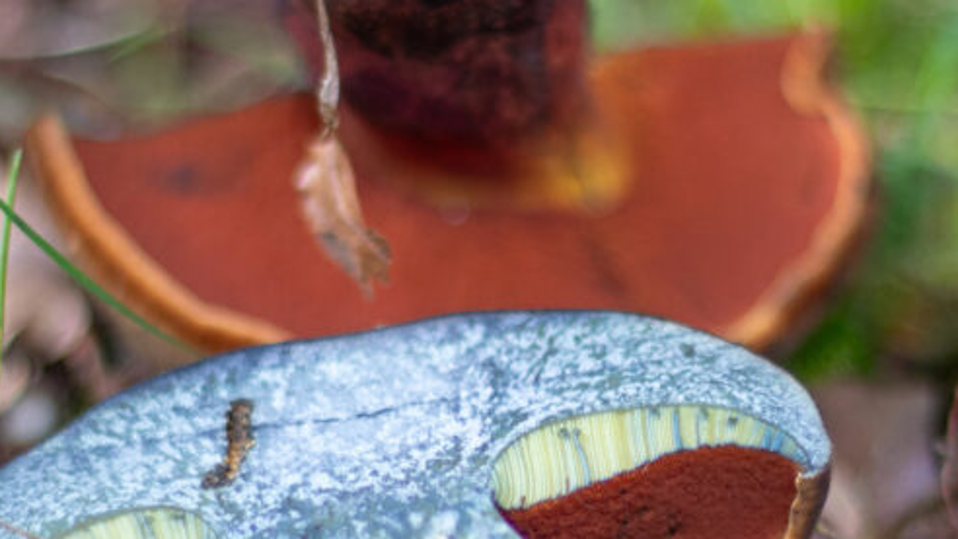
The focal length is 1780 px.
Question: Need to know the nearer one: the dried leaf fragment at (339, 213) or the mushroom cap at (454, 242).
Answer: The dried leaf fragment

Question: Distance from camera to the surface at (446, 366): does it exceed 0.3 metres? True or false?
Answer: False

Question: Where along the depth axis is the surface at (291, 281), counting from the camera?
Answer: ~26.5 centimetres

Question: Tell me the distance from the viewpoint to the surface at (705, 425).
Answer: ~19.5 centimetres

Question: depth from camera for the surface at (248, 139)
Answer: ~27.6 centimetres

